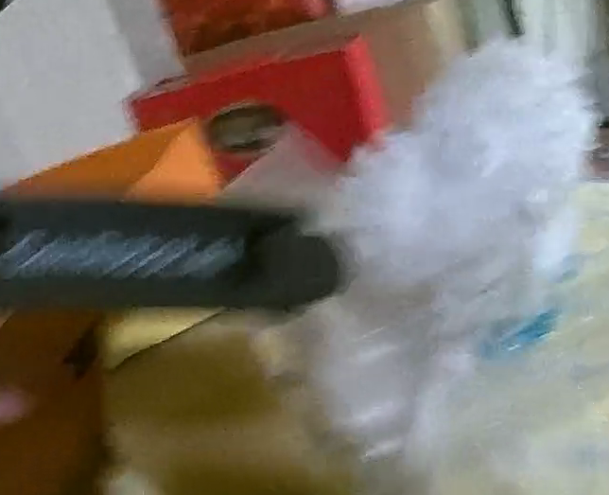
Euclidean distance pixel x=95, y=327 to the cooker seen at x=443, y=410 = not in view
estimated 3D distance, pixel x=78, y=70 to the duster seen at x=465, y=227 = 60.1 cm
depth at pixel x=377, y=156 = 22.9 cm
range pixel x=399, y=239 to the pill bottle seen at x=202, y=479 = pill bottle not visible
